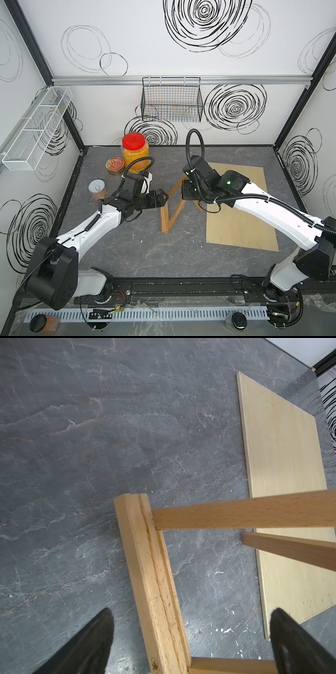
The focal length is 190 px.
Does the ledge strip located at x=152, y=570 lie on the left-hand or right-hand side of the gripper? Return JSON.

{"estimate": "left"}

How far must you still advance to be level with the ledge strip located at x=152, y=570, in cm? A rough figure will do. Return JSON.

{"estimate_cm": 6}

